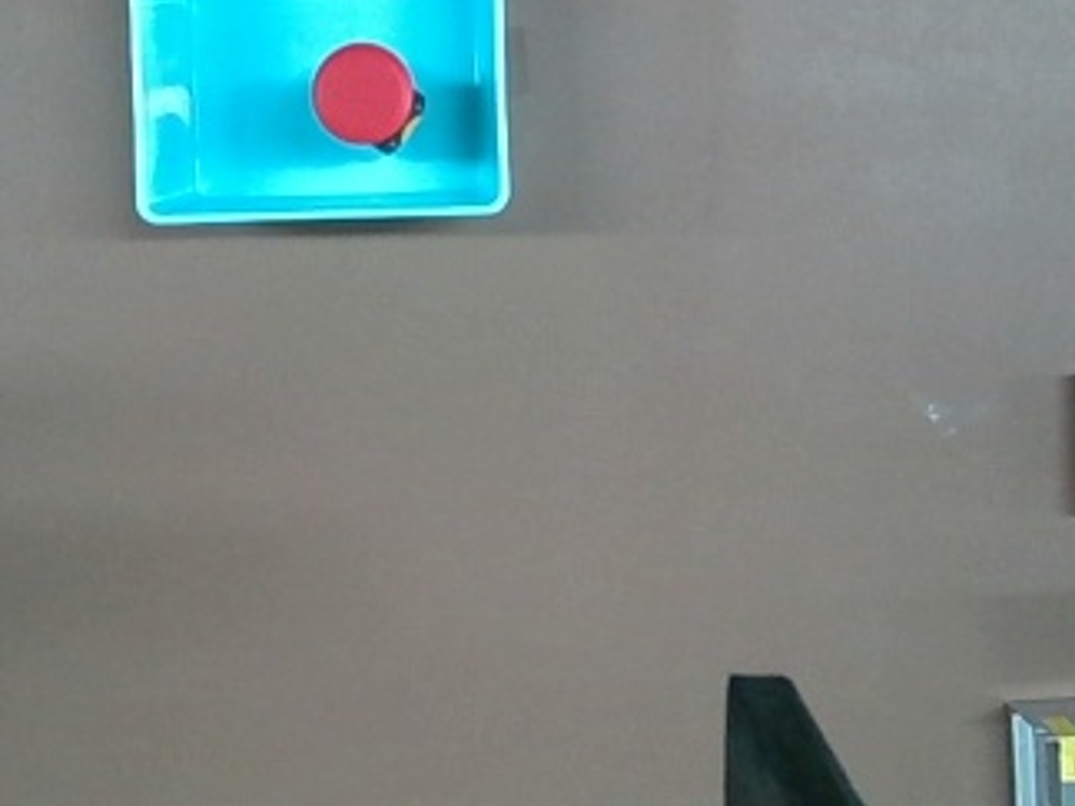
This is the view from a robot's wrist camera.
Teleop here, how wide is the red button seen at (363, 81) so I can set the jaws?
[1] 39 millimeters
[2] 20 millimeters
[1] 39 millimeters

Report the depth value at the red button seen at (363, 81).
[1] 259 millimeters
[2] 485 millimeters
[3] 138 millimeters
[2] 485 millimeters

